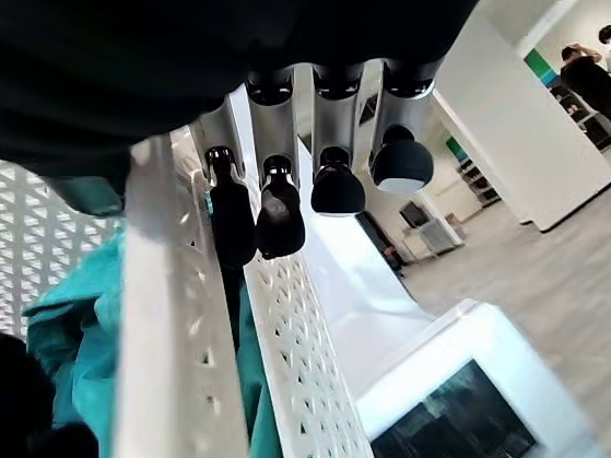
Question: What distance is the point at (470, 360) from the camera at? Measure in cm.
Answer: About 31.2 cm

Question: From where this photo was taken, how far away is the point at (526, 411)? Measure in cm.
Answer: About 30.1 cm

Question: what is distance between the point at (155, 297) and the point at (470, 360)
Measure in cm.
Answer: About 31.3 cm

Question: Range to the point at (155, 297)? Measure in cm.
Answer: About 8.2 cm

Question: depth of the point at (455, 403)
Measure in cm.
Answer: About 30.2 cm

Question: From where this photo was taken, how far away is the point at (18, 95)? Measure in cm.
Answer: About 5.0 cm

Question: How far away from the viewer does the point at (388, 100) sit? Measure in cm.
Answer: About 10.3 cm

